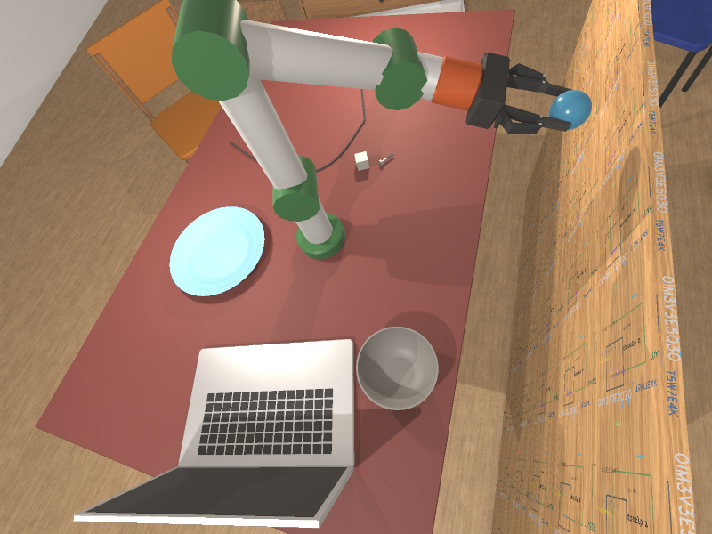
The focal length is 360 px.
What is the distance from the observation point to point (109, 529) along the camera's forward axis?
57.61 inches

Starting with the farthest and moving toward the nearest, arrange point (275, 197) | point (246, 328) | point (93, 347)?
1. point (93, 347)
2. point (246, 328)
3. point (275, 197)

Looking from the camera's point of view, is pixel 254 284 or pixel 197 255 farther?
pixel 197 255

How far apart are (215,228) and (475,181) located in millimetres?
663

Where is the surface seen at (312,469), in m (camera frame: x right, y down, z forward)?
(-0.074, 0.347, 0.615)

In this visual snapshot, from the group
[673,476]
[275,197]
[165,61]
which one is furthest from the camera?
[165,61]

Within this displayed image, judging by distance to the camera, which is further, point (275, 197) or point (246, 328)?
point (246, 328)

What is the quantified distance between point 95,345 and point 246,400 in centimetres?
43.5

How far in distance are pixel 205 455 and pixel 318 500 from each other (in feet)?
1.020

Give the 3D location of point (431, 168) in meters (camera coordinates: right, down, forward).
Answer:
(0.187, -0.245, 0.893)

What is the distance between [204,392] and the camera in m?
0.736

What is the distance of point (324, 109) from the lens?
107.1cm

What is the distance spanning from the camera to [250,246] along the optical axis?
88.8cm

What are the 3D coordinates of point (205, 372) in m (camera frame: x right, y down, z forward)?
(-0.317, 0.222, 0.755)

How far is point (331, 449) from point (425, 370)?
0.723 ft

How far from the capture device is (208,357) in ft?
2.524

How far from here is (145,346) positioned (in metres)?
0.826

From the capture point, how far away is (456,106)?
0.607 m

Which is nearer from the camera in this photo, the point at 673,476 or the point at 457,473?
the point at 673,476

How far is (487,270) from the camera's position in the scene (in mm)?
1640

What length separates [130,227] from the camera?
221.9 cm

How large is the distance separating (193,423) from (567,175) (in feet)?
3.599

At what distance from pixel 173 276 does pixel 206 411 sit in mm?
340
